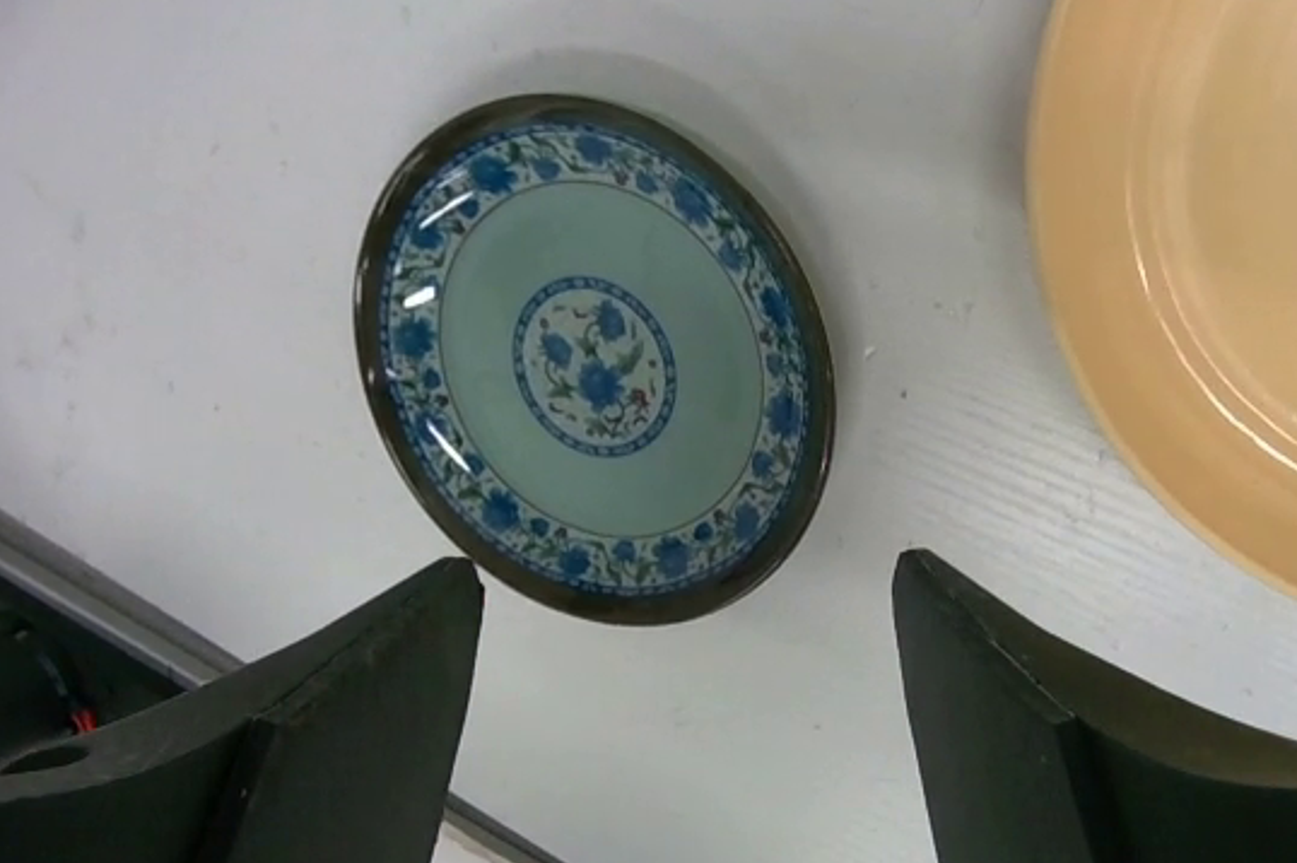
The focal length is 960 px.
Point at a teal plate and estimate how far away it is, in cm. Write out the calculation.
Pixel: (594, 333)
Edges: (402, 167), (787, 552)
Apparent size = √((787 − 402)² + (552 − 167)²) = 544 px
Real size ≈ 14.8 cm
Distance = focal length × real size ÷ apparent size = 960 × 14.8 ÷ 544 = 26.1 cm
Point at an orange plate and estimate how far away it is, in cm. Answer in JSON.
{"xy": [1257, 126], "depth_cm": 18.3}
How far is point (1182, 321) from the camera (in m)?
0.198
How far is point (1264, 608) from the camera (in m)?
0.224
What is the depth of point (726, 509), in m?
0.268
